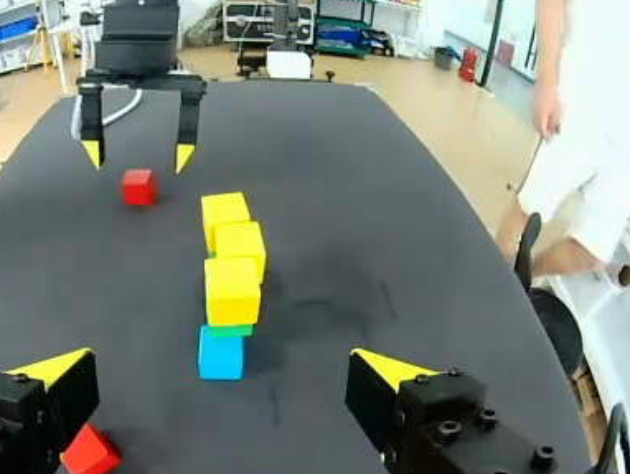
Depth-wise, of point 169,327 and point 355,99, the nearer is point 169,327.
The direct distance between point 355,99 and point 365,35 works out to 152.2 inches.
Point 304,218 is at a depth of 14.9 inches.
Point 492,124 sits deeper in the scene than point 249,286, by 105.8 inches.
